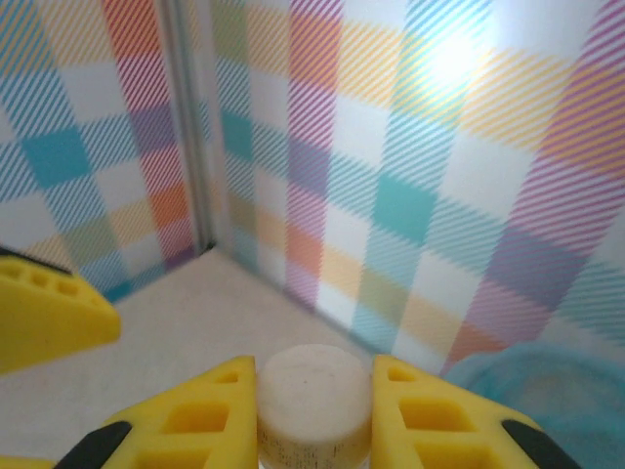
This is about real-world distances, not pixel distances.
The Euclidean distance from the spot at pixel (433,260) to the spot at pixel (99,105) measures 58.5 cm.
Looking through the camera, the spot at pixel (384,330) is about 67.4 cm away.
Of the spot at pixel (99,105) and the spot at pixel (429,266), the shallower in depth is the spot at pixel (429,266).
Of the spot at pixel (116,364) and the spot at pixel (146,181), the more remote from the camera is the spot at pixel (146,181).
From where the picture was taken, the spot at pixel (433,260) is about 53.9 cm away.
The distance of the spot at pixel (116,364) from the spot at pixel (429,266) is about 54.3 cm.
